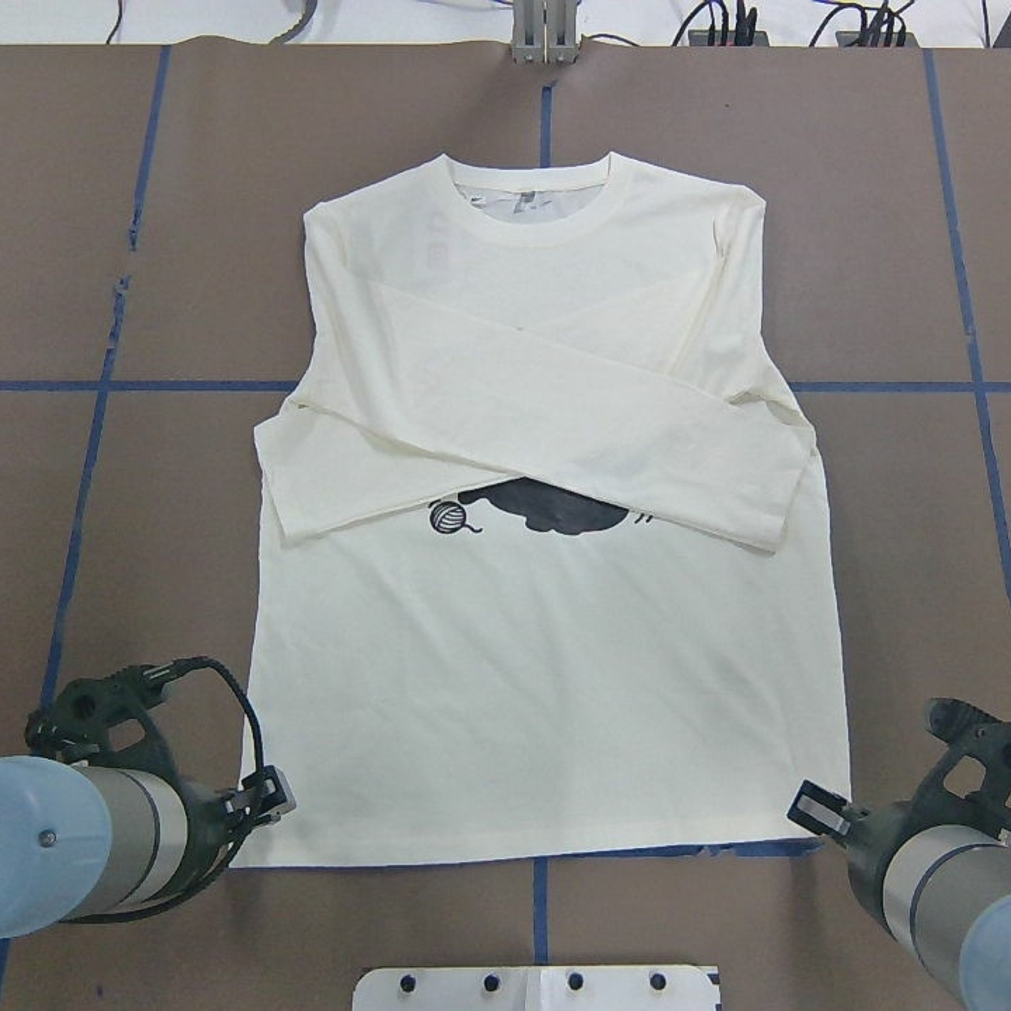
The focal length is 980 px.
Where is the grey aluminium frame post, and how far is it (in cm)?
(544, 31), 99.0 cm
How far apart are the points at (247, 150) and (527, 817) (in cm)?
70.3
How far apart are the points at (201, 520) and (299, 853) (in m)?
0.29
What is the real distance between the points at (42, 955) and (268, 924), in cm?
16.7
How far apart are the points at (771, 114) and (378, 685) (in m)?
0.70
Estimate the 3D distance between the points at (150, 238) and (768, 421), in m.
0.61
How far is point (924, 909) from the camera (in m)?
0.47
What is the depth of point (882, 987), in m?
0.73
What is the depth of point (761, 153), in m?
0.99
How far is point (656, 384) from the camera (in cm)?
88.6
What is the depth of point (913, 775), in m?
0.78
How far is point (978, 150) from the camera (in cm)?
99.6
